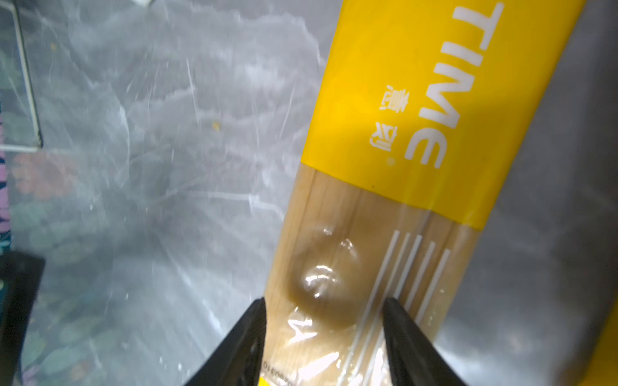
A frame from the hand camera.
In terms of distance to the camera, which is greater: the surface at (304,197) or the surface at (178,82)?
surface at (178,82)

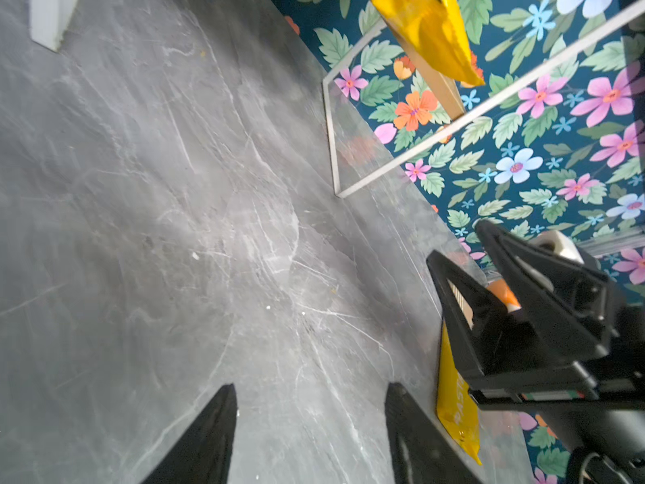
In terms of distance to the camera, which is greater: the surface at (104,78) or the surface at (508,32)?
surface at (508,32)

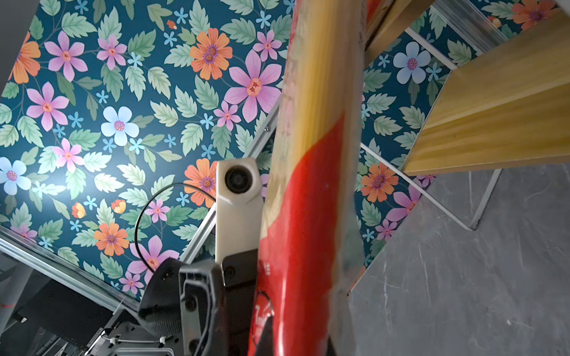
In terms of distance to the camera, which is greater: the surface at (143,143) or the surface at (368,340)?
surface at (143,143)

